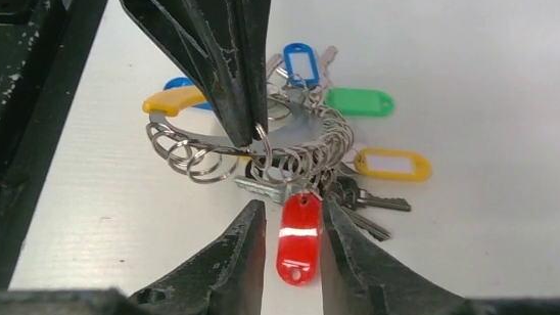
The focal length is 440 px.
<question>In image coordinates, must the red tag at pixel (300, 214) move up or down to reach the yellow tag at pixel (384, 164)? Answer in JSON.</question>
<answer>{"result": "up"}</answer>
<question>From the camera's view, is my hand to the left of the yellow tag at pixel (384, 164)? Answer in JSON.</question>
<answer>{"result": true}</answer>
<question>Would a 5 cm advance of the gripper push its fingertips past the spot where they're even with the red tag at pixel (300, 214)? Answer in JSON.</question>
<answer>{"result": true}</answer>
